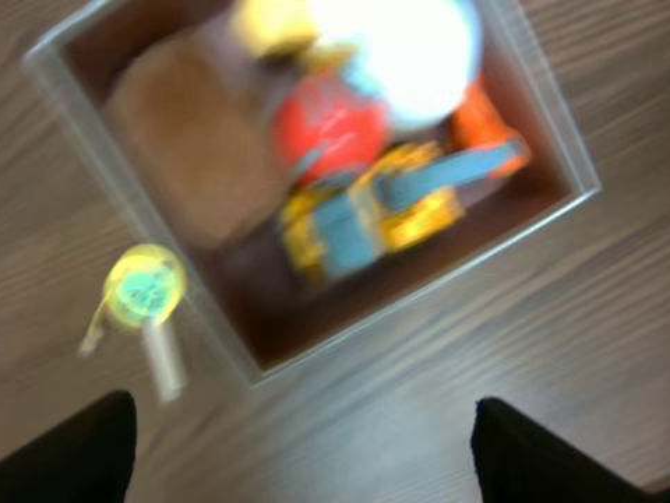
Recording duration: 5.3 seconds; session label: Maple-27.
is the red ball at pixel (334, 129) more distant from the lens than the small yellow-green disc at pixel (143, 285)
No.
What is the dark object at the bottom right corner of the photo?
A gripper finger
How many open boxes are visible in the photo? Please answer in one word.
One
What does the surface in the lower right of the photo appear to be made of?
Wood, or a wood-look material
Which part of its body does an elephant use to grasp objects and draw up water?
An elephant uses its trunk to grasp objects and draw up water.
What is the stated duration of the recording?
The stated duration of the recording is 5.3 seconds.
